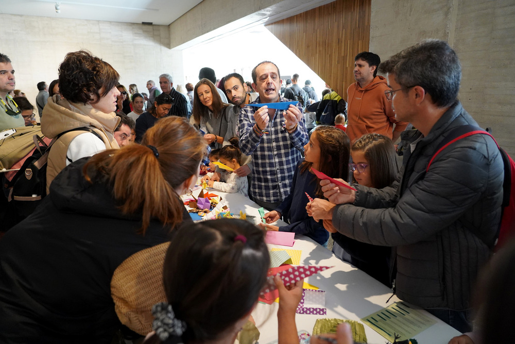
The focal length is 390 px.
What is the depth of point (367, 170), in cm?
150.3
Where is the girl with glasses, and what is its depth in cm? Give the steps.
Location: (376, 177)
Endpoints: (363, 271), (375, 133)
Span in the image = √((375 - 363)² + (271 - 133)²) = 139 px
Actual span ≈ 52.1 cm
Distance = focal length × actual span / span in the image = 390 × 52.1 / 139 = 146.2 cm
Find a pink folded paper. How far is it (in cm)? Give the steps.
Location: (292, 276)
Endpoints: (261, 291), (331, 266)
Span in the image = √((331 - 261)² + (291 - 266)²) = 74 px
Actual span ≈ 18.7 cm
Distance = focal length × actual span / span in the image = 390 × 18.7 / 74 = 98.6 cm
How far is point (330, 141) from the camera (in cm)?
163.6
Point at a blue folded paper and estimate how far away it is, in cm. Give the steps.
Location: (275, 105)
Endpoints: (249, 104), (297, 102)
Span in the image = √((297 - 249)² + (104 - 102)²) = 48 px
Actual span ≈ 23.0 cm
Distance = focal length × actual span / span in the image = 390 × 23.0 / 48 = 186.9 cm
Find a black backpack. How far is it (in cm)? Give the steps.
Location: (32, 179)
Endpoints: (9, 226), (75, 128)
Span in the image = √((75 - 9)² + (226 - 128)²) = 118 px
Actual span ≈ 45.9 cm
Distance = focal length × actual span / span in the image = 390 × 45.9 / 118 = 151.7 cm
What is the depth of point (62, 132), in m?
1.387
